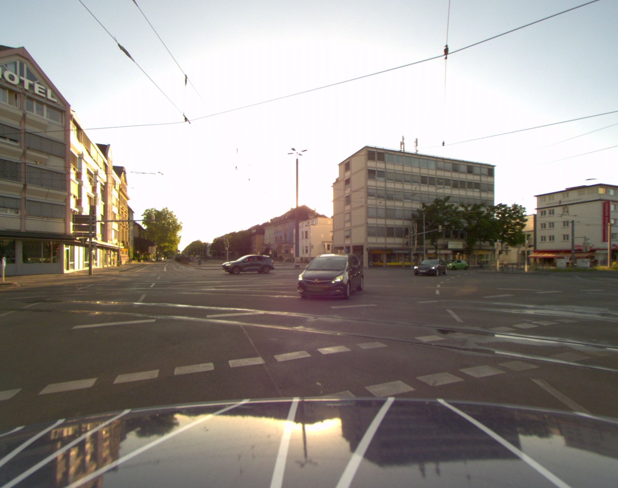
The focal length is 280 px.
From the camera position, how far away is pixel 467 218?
47.2 m

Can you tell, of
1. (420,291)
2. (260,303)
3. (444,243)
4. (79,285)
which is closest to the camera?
(260,303)

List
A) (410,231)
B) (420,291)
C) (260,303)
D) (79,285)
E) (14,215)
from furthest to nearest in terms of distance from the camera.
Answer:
(410,231)
(14,215)
(79,285)
(420,291)
(260,303)

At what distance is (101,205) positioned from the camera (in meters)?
38.3

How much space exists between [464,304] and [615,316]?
3516 millimetres

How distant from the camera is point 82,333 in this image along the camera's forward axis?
572 centimetres

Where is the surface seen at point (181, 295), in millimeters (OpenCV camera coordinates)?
(-5375, 2171, 11470)

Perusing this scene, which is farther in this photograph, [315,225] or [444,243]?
[315,225]

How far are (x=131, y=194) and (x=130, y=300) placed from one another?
6117 centimetres

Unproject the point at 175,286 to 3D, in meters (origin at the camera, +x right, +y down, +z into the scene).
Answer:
(-7.11, 2.29, 14.50)

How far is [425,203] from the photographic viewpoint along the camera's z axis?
47320mm

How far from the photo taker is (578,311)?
8.49 meters

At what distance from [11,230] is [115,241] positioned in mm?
29141

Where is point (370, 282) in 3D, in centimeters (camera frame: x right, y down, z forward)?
(382, 245, 1771)

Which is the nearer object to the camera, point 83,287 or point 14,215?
point 83,287

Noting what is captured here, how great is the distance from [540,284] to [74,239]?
1483 inches

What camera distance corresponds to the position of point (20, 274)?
23293 mm

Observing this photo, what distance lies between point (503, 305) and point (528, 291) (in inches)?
175

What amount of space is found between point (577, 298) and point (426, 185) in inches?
1700

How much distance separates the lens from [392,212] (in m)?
47.8

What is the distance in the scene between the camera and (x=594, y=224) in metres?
56.9

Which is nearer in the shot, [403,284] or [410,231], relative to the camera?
[403,284]

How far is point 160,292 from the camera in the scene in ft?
39.8
